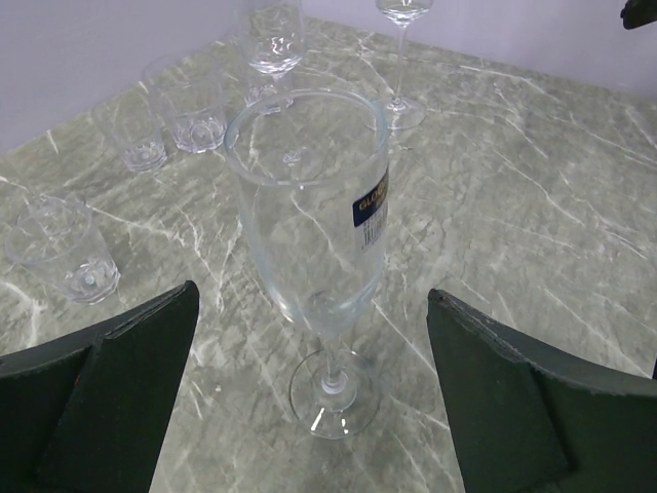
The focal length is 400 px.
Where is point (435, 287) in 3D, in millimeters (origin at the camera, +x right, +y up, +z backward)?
(93, -33, -345)

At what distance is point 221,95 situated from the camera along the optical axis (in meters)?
0.56

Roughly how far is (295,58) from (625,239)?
0.34 meters

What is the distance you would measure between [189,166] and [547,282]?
0.39m

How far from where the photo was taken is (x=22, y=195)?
451 mm

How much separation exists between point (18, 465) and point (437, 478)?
0.25m

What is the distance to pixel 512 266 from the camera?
1.164 ft

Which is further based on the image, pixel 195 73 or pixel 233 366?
pixel 195 73

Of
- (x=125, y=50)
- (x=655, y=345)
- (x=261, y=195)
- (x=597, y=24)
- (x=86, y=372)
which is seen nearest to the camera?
(x=86, y=372)

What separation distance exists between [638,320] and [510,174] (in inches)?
7.39

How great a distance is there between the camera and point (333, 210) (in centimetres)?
11.8

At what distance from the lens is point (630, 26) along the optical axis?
195mm

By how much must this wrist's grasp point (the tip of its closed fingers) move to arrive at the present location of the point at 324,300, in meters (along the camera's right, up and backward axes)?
(0.005, -0.002, -0.003)

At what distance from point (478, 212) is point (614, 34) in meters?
0.34

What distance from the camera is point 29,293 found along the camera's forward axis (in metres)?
0.36

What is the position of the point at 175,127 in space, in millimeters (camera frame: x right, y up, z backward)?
(-198, 158, -520)

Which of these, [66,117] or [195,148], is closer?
[195,148]

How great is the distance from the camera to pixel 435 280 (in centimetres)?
34.9

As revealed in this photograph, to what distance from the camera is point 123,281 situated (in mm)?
366

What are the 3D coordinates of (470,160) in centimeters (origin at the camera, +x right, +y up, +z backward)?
(16.1, 9.9, -45.0)

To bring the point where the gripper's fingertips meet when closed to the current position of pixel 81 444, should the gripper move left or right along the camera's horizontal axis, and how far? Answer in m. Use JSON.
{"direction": "left", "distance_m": 0.045}

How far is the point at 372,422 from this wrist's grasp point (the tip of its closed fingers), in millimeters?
167

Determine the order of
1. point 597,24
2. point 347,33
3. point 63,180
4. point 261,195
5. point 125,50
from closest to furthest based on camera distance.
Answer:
point 261,195
point 63,180
point 597,24
point 125,50
point 347,33

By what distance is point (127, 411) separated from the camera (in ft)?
0.33

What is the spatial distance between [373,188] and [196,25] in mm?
676

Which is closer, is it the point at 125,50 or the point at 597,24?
the point at 597,24

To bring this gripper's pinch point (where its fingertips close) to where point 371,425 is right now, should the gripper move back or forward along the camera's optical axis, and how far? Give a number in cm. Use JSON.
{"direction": "forward", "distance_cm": 12.6}
